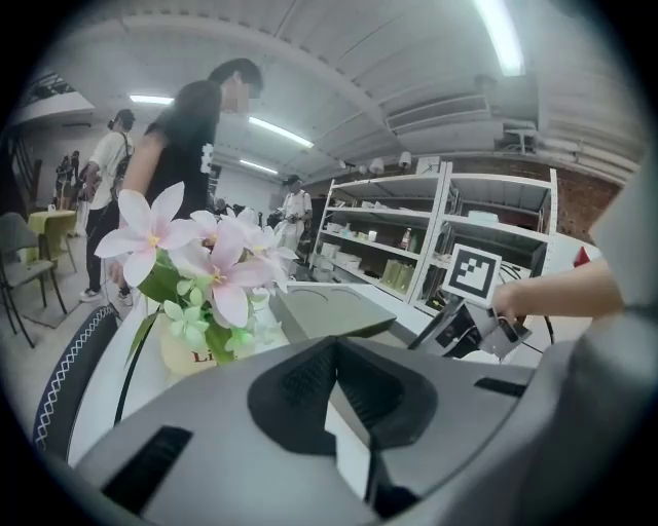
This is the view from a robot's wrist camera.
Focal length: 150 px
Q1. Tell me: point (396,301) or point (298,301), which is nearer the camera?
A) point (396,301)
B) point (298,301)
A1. B

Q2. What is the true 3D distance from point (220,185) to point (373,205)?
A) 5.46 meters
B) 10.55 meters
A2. A

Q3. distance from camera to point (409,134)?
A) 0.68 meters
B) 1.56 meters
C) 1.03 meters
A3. B

